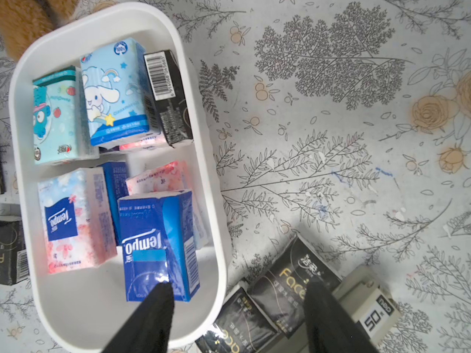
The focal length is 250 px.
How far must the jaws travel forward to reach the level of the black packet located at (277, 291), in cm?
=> Approximately 7.1 centimetres.
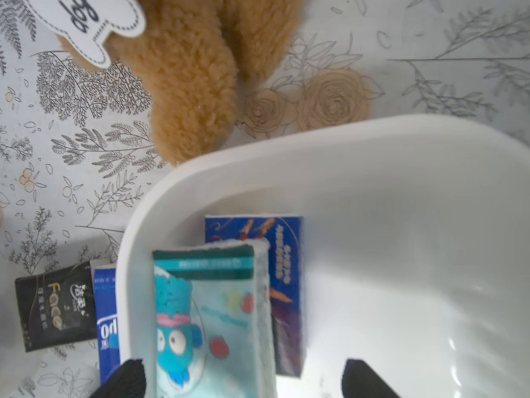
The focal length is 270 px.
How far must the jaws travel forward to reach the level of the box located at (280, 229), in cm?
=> Approximately 5.4 centimetres.
